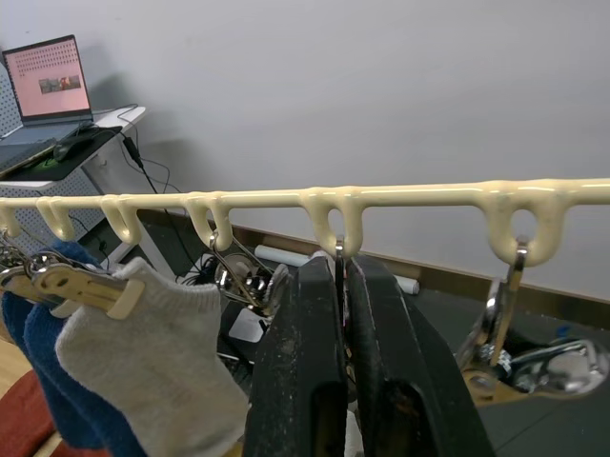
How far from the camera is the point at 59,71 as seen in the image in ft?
3.48

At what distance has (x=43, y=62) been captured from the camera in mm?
1079

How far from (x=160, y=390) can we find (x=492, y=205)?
23.0 centimetres

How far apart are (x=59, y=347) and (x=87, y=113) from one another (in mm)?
1096

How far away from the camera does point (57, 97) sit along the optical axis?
3.593 ft

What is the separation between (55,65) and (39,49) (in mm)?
73

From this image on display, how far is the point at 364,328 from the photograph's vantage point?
0.07 metres

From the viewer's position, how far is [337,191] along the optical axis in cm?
9.6

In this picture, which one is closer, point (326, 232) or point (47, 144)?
point (326, 232)

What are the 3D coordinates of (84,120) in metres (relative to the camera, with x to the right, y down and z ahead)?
(-0.639, -0.305, 1.071)

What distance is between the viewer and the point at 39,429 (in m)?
0.35

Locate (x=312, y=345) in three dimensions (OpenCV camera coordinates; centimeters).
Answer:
(0.1, 2.0, 6.3)

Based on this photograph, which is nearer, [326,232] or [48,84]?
[326,232]

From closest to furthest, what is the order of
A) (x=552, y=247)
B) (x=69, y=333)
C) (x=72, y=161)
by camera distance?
1. (x=552, y=247)
2. (x=69, y=333)
3. (x=72, y=161)

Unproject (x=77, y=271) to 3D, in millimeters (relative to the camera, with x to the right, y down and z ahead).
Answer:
(-100, 20, 162)

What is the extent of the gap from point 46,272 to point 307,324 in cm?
13.2

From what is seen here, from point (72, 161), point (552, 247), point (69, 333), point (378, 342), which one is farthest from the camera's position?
point (72, 161)

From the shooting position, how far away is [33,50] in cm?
108.2

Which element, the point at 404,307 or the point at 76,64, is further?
the point at 76,64

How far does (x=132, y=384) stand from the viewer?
0.712 feet

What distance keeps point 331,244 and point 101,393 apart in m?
0.18

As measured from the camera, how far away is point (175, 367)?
0.768 feet
